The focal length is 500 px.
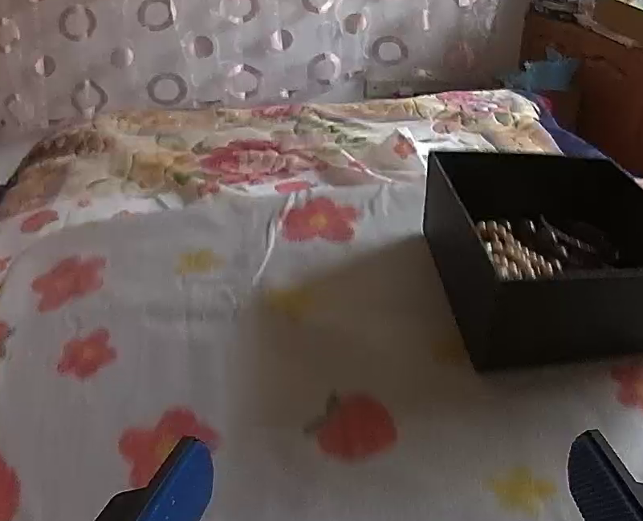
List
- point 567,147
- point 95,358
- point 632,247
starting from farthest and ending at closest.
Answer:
point 567,147 > point 632,247 > point 95,358

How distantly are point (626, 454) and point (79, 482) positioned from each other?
234mm

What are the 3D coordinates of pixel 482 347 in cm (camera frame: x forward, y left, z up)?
(20.6, -7.0, -3.8)

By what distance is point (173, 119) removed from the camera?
1.24 meters

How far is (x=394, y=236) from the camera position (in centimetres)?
31.2

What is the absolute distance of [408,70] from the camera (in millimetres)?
2023

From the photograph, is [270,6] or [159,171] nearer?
[159,171]

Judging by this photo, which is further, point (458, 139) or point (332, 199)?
point (458, 139)

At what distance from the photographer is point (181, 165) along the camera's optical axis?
1.04m

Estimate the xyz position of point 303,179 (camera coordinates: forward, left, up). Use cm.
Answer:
(96.9, 3.7, 15.9)

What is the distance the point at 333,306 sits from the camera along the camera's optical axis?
0.26m

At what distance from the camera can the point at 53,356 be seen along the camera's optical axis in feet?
0.77

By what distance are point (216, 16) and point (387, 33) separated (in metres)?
0.71

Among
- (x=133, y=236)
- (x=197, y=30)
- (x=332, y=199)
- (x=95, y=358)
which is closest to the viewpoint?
(x=95, y=358)

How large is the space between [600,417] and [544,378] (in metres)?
0.03

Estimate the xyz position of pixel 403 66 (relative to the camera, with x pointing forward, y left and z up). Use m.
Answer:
(2.010, -0.332, 0.851)

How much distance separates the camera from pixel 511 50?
2031 millimetres

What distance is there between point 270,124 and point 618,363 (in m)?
1.14

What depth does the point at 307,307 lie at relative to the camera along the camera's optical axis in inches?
10.19

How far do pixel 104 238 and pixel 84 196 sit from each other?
0.66m

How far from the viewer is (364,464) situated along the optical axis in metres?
0.18

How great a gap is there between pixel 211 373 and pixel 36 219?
781mm

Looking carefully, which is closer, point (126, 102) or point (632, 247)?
point (632, 247)
